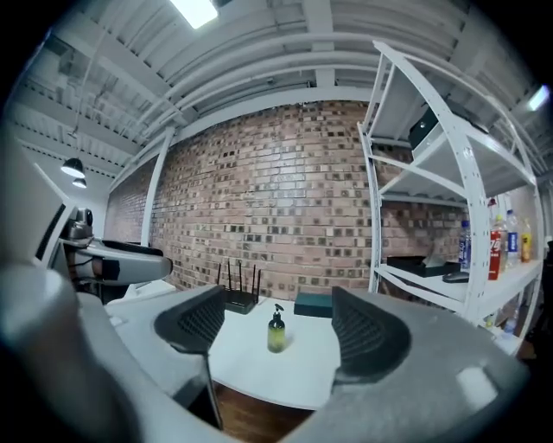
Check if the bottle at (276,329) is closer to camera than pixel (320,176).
yes
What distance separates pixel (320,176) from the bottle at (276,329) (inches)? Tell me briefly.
The vector from pixel (320,176) to the bottle at (276,329) has a length of 33.4 in.
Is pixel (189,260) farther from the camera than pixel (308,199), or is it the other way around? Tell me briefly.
Between pixel (189,260) and pixel (308,199), the object deeper in the scene is pixel (189,260).
